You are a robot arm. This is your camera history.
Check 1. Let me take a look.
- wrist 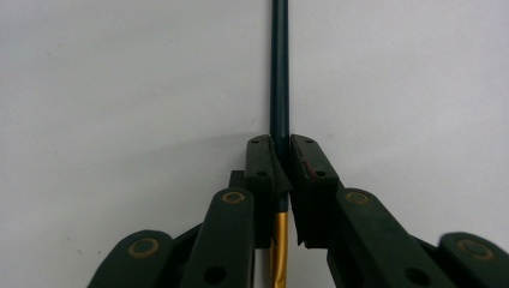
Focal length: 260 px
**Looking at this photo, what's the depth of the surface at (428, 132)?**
11.2 cm.

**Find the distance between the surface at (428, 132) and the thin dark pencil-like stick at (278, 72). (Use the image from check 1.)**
7.0 cm.

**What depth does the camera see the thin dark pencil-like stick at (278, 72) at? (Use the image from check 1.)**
10.2 cm.

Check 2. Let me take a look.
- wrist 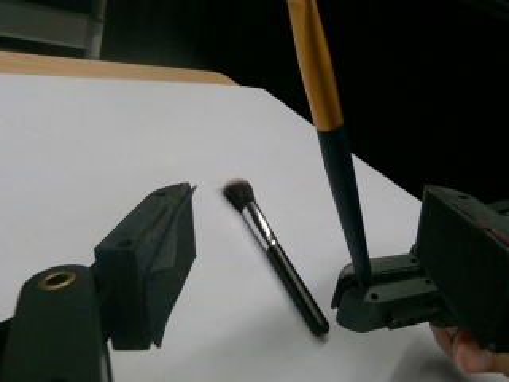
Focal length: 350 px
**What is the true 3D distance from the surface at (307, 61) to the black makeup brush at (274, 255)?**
19.2 cm.

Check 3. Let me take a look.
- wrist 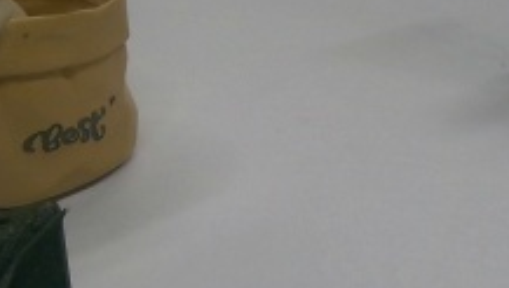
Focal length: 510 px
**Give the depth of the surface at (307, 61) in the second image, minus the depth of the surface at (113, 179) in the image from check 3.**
-14.1 cm.

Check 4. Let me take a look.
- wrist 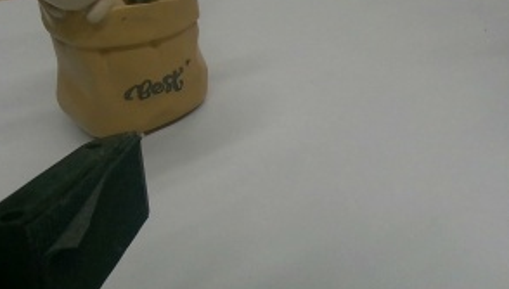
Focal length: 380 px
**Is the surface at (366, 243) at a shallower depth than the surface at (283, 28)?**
Yes.

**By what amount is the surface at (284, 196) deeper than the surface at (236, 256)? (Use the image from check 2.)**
9.4 cm.

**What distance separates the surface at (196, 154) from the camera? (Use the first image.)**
10.5 cm.

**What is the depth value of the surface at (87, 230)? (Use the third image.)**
19.9 cm.

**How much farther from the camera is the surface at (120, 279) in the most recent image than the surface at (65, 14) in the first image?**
6.9 cm.

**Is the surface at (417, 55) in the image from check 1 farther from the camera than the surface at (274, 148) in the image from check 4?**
No.

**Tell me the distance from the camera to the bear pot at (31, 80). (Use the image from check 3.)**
17.8 cm.

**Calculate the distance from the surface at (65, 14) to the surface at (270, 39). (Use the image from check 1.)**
7.7 cm.

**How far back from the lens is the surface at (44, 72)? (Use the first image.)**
9.7 cm.

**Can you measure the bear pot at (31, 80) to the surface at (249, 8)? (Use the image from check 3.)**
24.8 cm.

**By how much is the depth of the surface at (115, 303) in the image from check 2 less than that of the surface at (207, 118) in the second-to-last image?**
20.5 cm.

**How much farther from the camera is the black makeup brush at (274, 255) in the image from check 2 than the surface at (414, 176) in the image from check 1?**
14.5 cm.

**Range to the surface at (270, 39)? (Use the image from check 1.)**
10.3 cm.

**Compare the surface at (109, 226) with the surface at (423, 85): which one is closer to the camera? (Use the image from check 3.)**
The surface at (109, 226).

